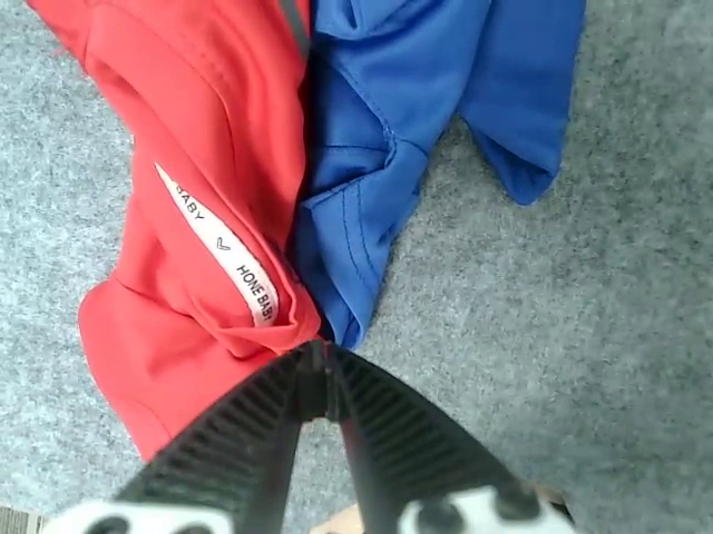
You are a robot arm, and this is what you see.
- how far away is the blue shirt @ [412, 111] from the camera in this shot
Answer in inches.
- roughly 6 in
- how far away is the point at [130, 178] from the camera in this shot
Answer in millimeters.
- roughly 216 mm
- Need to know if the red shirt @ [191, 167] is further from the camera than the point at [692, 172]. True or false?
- false
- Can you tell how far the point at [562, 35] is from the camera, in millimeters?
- roughly 180 mm
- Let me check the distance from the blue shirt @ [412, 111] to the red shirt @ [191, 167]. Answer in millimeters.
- roughly 73 mm
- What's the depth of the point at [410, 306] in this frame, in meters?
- roughly 0.22 m
